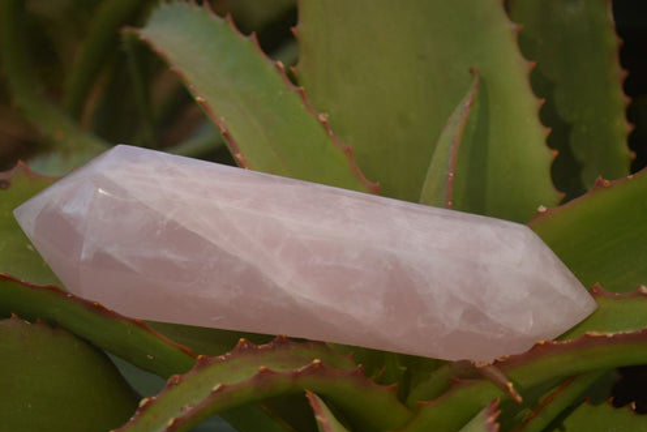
* **depth to the aloe leaf at (448, 154):** 372 mm
* **real distance the aloe leaf at (448, 154) to the pink translucent stone at (296, 260):** 63 mm
* **distance from camera to the pink translucent stone at (296, 260):** 331 mm
* **measured distance point (510, 422) to point (446, 338):** 28 mm
* **distance to point (197, 77) minus distance to point (510, 422):** 55 mm
* **point (408, 58) depth (from camera):** 413 mm
